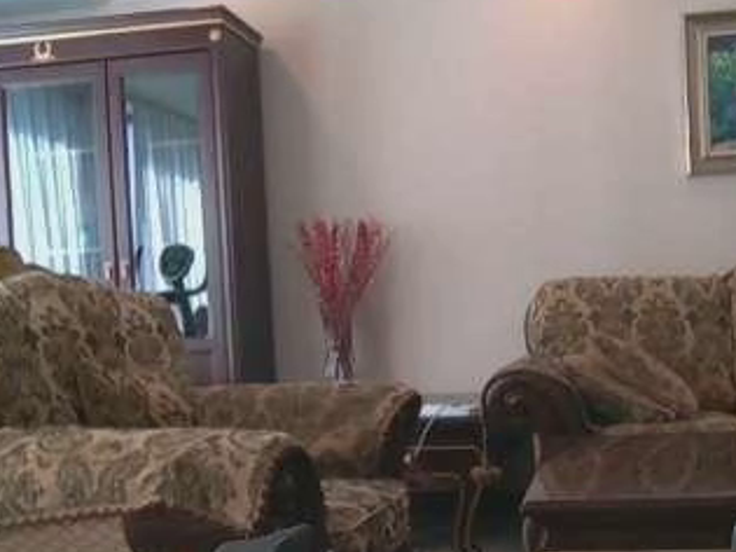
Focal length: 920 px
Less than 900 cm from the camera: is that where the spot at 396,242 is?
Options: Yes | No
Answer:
Yes
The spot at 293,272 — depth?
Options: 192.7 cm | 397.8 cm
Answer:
397.8 cm
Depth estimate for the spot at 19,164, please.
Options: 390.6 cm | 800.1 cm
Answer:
390.6 cm
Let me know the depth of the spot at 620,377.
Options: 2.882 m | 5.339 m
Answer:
2.882 m
